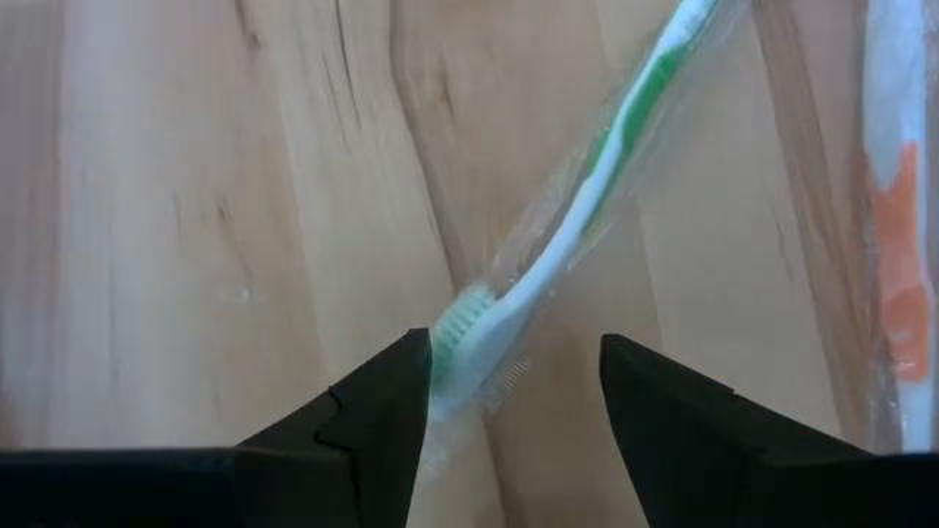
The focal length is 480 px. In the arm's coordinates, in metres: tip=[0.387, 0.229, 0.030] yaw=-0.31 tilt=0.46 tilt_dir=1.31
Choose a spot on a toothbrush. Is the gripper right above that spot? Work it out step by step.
Toothbrush: pixel (480, 323)
Where the gripper would land: (514, 349)
Gap right in the picture: about -0.008 m
Gap up in the picture: about 0.007 m
Picture right, in the arm's axes = (cos(yaw), sin(yaw)) = (cos(-0.31), sin(-0.31)) = (0.952, -0.305)
Picture up, in the arm's axes = (-sin(yaw), cos(yaw)) = (0.305, 0.952)
Move = gap right * picture right + gap up * picture up = -0.008 * (0.952, -0.305) + 0.007 * (0.305, 0.952) = (-0.005, 0.009) m
New position = tip + move = (0.387, 0.229) + (-0.005, 0.009) = (0.382, 0.238) m
Length of the move = sqrt((-0.005)^2 + 0.009^2) = 0.010 m
Lined up (within 0.02 m)? 0.010 < 0.02, so yes
